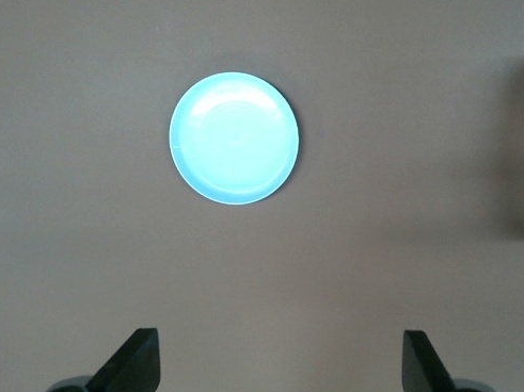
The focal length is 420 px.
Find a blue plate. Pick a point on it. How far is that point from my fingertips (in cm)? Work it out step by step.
Where the fingertips would meet: at (280, 353), depth ≈ 16.4 cm
Blue plate: at (233, 124), depth ≈ 59.3 cm
Ahead = object depth - fingertip depth = 59.3 - 16.4 = 42.9 cm
Right of the fingertips ≈ -9.5 cm
Down from the fingertips ≈ -16.7 cm
Distance = √(ahead² + right² + down²) = √(42.9² + (-9.5)² + (-16.7)²) = 47.0 cm
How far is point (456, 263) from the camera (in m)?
0.61
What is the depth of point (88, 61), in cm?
59.6
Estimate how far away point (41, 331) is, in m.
0.68
